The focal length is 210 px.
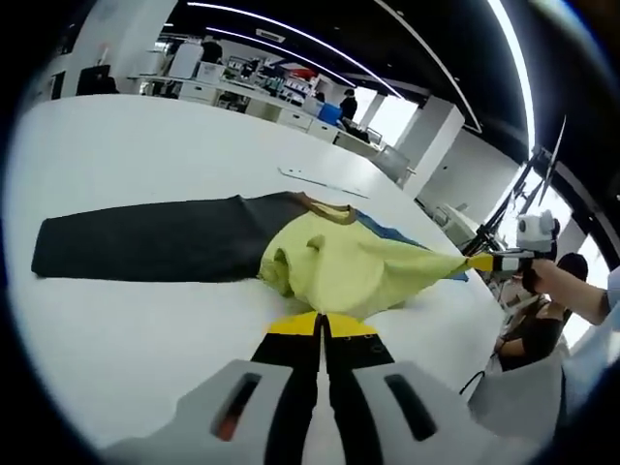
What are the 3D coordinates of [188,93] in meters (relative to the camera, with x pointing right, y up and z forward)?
(-1.285, 1.307, 1.358)

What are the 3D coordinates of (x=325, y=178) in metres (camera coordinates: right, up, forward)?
(0.017, 0.136, 0.561)

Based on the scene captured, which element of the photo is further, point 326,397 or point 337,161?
point 337,161

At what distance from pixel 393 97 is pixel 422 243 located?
6196 mm

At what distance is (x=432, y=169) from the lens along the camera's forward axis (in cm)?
400.9

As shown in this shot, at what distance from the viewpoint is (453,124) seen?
10.959 ft

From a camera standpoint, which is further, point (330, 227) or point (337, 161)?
point (337, 161)

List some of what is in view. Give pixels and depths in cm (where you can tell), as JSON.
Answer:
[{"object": "white table", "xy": [116, 145]}, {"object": "dark grey sleeve", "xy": [145, 252], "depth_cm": 15.2}]

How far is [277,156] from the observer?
536 mm

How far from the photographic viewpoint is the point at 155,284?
138 millimetres

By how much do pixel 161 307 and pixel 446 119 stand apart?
4.73 metres

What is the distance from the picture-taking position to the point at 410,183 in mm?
4062

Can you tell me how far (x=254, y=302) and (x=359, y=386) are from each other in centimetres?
15.8

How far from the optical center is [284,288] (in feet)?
0.69

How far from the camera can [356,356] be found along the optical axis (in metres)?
0.07

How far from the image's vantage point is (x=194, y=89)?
1364mm

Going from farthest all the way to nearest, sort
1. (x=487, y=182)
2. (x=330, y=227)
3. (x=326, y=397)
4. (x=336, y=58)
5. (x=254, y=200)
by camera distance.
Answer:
(x=336, y=58) > (x=487, y=182) > (x=330, y=227) > (x=254, y=200) > (x=326, y=397)

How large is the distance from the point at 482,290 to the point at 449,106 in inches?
171.75
